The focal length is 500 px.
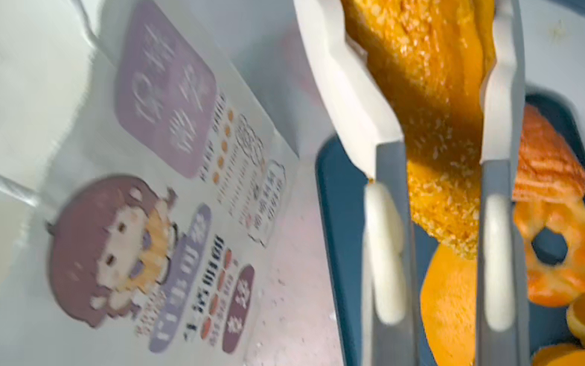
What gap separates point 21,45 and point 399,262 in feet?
1.019

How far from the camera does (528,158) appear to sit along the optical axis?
0.415 meters

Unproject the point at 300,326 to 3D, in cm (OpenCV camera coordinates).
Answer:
(1.1, 12.7, 48.3)

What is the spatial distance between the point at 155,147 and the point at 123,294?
0.255ft

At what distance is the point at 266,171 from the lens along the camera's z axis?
0.475m

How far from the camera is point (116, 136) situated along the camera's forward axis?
29.3 centimetres

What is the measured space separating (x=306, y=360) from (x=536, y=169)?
26.7cm

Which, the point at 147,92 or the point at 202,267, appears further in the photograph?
the point at 202,267

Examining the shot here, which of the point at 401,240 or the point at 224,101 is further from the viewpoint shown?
the point at 224,101

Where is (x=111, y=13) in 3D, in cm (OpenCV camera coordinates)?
(-8.1, -7.6, 28.6)

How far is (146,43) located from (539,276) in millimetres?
342

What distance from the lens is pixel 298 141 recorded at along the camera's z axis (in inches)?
21.60

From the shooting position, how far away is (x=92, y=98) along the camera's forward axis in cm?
27.7

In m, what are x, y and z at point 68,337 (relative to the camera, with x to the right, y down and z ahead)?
(-0.102, 0.071, 0.281)

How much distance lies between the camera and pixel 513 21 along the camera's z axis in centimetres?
12.0

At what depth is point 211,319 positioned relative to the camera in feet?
1.359

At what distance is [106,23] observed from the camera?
11.19 inches

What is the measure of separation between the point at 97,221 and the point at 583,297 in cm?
37.2

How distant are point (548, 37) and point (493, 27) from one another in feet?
1.589

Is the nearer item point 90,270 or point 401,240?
point 401,240

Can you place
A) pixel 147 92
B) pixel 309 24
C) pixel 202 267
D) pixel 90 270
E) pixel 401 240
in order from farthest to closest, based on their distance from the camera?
1. pixel 202 267
2. pixel 147 92
3. pixel 90 270
4. pixel 309 24
5. pixel 401 240

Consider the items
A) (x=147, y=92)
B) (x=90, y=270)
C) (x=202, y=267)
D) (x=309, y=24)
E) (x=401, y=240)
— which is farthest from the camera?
(x=202, y=267)

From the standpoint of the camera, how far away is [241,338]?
473 mm
